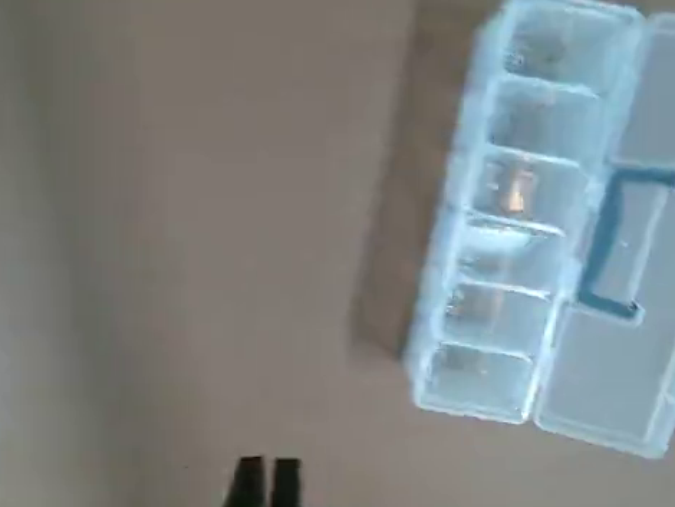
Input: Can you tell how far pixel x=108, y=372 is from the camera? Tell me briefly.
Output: Roughly 57.1 centimetres from the viewpoint.
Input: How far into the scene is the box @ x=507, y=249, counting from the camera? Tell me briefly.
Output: Looks like 52.5 centimetres.
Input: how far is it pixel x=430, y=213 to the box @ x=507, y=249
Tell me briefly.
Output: They're about 8.5 centimetres apart.
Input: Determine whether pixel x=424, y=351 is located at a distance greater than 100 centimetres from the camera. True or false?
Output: False
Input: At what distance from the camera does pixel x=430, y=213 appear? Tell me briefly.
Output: Looks like 56.7 centimetres.
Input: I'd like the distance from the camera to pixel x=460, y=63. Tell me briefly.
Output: Looks like 54.6 centimetres.
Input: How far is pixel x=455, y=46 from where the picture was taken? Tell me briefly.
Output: Pixel x=455, y=46 sits about 54.4 centimetres away.
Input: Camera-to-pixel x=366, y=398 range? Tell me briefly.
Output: Its depth is about 59.4 centimetres.
